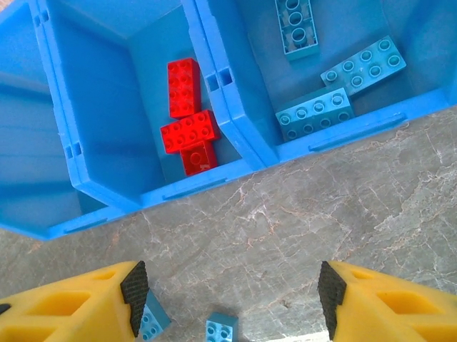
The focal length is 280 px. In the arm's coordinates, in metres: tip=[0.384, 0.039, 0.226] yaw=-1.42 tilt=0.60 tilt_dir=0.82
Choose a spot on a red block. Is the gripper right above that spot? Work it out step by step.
Red block: pixel (184, 92)
Where the gripper would land: (311, 204)
Gap right in the image: about -0.133 m
Gap up in the image: about 0.122 m
Image right, in the arm's axes = (cos(yaw), sin(yaw)) = (cos(-1.42), sin(-1.42)) = (0.150, -0.989)
Image up, in the arm's axes = (-sin(yaw), cos(yaw)) = (0.989, 0.150)
Move = gap right * image right + gap up * image up = -0.133 * (0.150, -0.989) + 0.122 * (0.989, 0.150) = (0.101, 0.150) m
Target = tip + move = (0.384, 0.039) + (0.101, 0.150) = (0.485, 0.189) m
Length of the move = sqrt(0.101^2 + 0.150^2) = 0.181 m
Lined up (within 0.02 m)? 0.181 >= 0.02, so no
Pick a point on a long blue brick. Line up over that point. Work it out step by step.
Long blue brick: pixel (378, 60)
Where the gripper would land: (311, 204)
Gap right in the image: about 0.060 m
Gap up in the image: about 0.130 m
Image right, in the arm's axes = (cos(yaw), sin(yaw)) = (cos(-1.42), sin(-1.42)) = (0.150, -0.989)
Image up, in the arm's axes = (-sin(yaw), cos(yaw)) = (0.989, 0.150)
Move = gap right * image right + gap up * image up = 0.060 * (0.150, -0.989) + 0.130 * (0.989, 0.150) = (0.138, -0.040) m
Target = tip + move = (0.384, 0.039) + (0.138, -0.040) = (0.522, -0.001) m
Length of the move = sqrt(0.138^2 + (-0.040)^2) = 0.144 m
Already lined up (within 0.02 m)? 0.144 >= 0.02, so no
